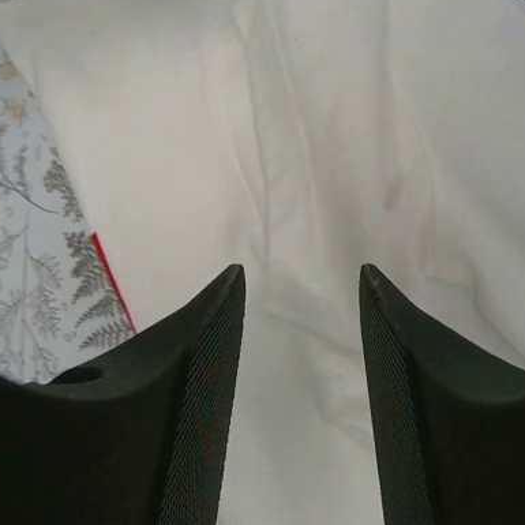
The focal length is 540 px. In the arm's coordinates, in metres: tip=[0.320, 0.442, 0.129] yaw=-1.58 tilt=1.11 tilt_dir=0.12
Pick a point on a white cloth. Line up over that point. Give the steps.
White cloth: at (300, 98)
Spot straight below the gripper: (364, 298)
Error right in the picture ≈ -0.030 m
Error up in the picture ≈ 0.102 m
Picture right, in the arm's axes = (cos(yaw), sin(yaw)) = (cos(-1.58), sin(-1.58)) = (-0.009, -1.000)
Picture up, in the arm's axes = (-sin(yaw), cos(yaw)) = (1.000, -0.009)
Move = error right * picture right + error up * picture up = -0.030 * (-0.009, -1.000) + 0.102 * (1.000, -0.009) = (0.102, 0.029) m
Goal = tip + move = (0.320, 0.442) + (0.102, 0.029) = (0.422, 0.471) m
Distance to move = sqrt(0.102^2 + 0.029^2) = 0.106 m
Lined up already (within 0.02 m)? 0.106 >= 0.02, so no
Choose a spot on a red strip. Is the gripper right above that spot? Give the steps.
Red strip: at (94, 236)
Spot straight below the gripper: (364, 298)
Error right in the picture ≈ -0.137 m
Error up in the picture ≈ 0.032 m
Picture right, in the arm's axes = (cos(yaw), sin(yaw)) = (cos(-1.58), sin(-1.58)) = (-0.009, -1.000)
Picture up, in the arm's axes = (-sin(yaw), cos(yaw)) = (1.000, -0.009)
Move = error right * picture right + error up * picture up = -0.137 * (-0.009, -1.000) + 0.032 * (1.000, -0.009) = (0.033, 0.137) m
Goal = tip + move = (0.320, 0.442) + (0.033, 0.137) = (0.353, 0.579) m
Distance to move = sqrt(0.033^2 + 0.137^2) = 0.141 m
Lined up (within 0.02 m)? 0.141 >= 0.02, so no
